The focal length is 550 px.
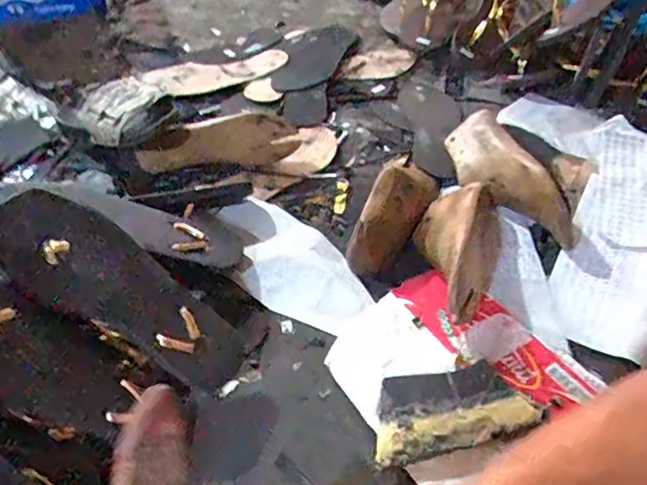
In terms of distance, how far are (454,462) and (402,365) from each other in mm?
109

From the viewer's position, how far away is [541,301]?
24.57 inches

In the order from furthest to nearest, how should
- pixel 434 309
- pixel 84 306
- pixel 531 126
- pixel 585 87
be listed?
pixel 585 87
pixel 531 126
pixel 434 309
pixel 84 306

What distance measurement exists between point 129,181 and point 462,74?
23.67 inches

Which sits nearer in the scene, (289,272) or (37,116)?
(289,272)

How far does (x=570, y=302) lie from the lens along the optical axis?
626 millimetres

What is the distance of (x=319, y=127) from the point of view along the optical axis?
0.88 meters

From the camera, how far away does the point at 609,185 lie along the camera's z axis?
2.459ft

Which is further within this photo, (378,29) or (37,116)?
(378,29)

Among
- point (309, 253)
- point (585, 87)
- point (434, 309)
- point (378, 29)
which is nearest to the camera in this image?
point (434, 309)

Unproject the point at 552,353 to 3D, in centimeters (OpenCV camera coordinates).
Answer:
(23.8, 11.5, 57.1)

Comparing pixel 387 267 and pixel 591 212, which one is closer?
pixel 387 267

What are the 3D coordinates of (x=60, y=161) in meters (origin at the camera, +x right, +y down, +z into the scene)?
(-0.378, -0.117, 0.794)

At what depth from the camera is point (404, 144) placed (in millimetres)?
833

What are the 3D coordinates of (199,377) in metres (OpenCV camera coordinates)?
(-0.127, 0.138, 0.561)

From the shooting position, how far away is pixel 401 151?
820mm

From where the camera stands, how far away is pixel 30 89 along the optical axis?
0.92m

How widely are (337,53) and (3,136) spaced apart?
55.4 centimetres

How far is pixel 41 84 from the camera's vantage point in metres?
0.93

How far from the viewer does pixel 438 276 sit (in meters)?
0.64

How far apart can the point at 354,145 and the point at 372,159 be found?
5.1cm

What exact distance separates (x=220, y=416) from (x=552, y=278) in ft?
1.34

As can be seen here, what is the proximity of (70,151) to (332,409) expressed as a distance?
21.43 inches
